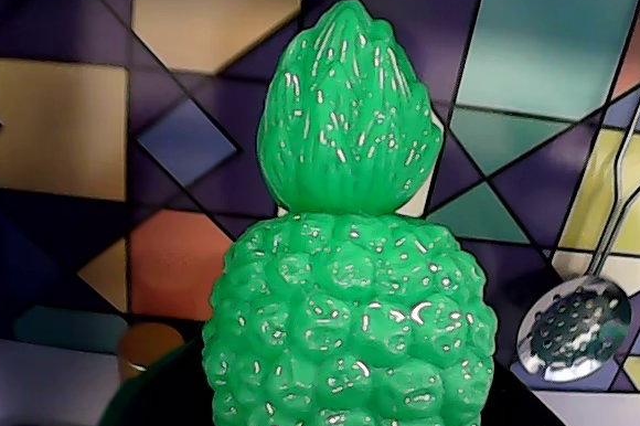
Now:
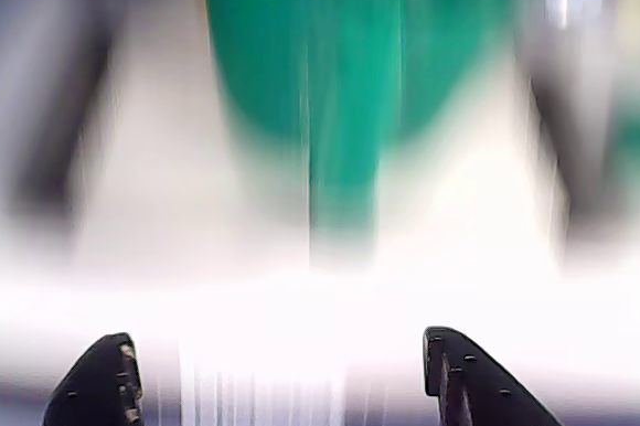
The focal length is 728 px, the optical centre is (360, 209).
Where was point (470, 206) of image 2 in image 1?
out of view
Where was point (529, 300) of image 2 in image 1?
out of view
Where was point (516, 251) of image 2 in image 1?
out of view
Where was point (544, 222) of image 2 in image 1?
out of view
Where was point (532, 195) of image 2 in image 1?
out of view
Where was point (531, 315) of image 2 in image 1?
out of view
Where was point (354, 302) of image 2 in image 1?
out of view
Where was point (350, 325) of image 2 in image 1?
out of view
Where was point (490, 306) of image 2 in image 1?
out of view
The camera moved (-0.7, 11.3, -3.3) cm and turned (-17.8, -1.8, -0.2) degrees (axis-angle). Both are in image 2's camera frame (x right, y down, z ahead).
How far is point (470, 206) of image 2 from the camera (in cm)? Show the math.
In image 1: out of view, so can't triangulate
Depth by eye ≈ 34.8 cm
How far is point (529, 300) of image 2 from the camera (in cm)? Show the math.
In image 1: out of view, so can't triangulate
Depth by eye ≈ 33.9 cm
